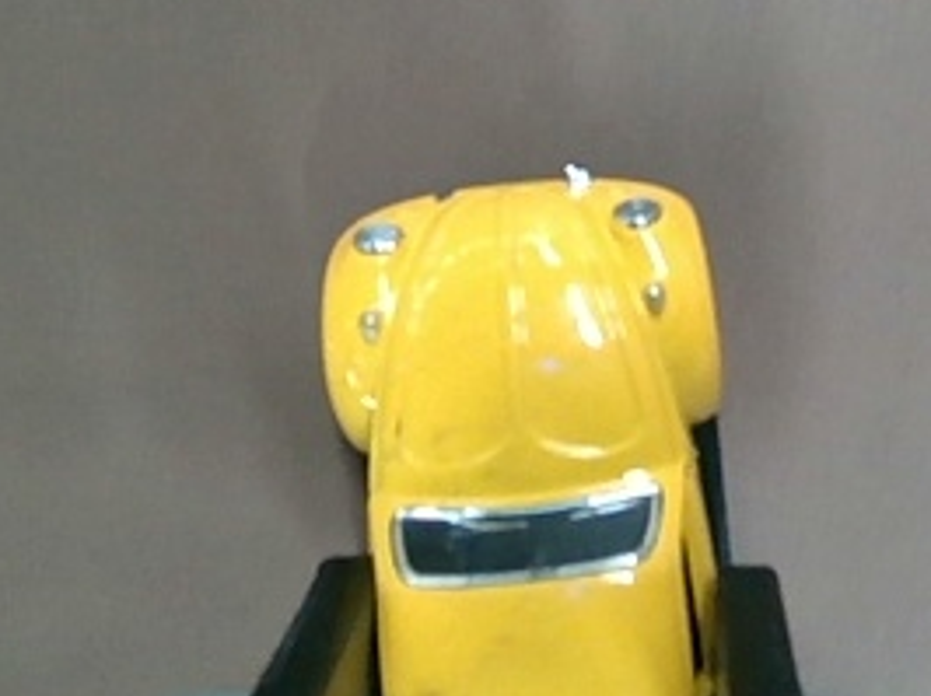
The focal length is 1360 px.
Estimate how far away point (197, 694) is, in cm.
18.2
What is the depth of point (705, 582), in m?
0.154
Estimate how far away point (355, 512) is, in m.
0.184
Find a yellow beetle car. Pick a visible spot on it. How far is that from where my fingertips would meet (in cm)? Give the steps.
Where the fingertips would meet: pixel (556, 641), depth: about 16.4 cm
Yellow beetle car: pixel (523, 361), depth: about 15.1 cm
Ahead = object depth - fingertip depth = 15.1 - 16.4 = -1.3 cm
Right of the fingertips: about -0.3 cm
Down from the fingertips: about -3.6 cm
Distance = sqrt(ahead^2 + right^2 + down^2) = sqrt((-1.3)^2 + (-0.3)^2 + (-3.6)^2) = 3.8 cm
